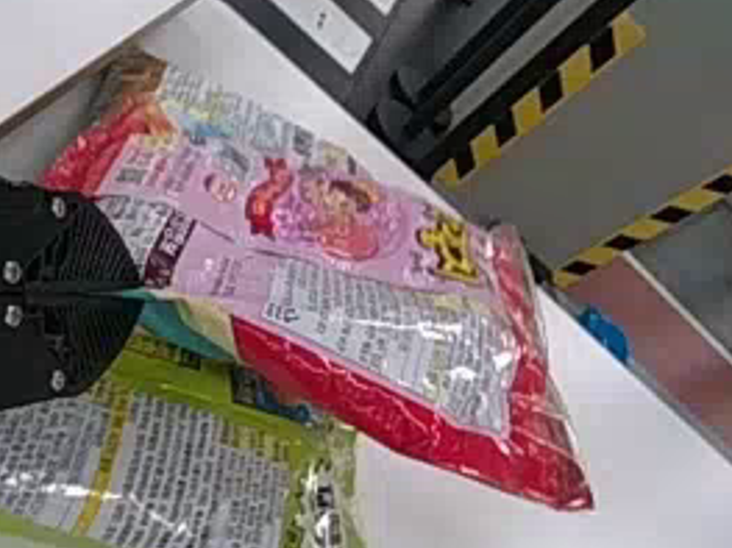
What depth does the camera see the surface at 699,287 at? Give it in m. 4.04 m.
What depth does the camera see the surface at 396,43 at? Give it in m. 2.79 m.
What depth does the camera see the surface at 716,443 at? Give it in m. 2.75 m.
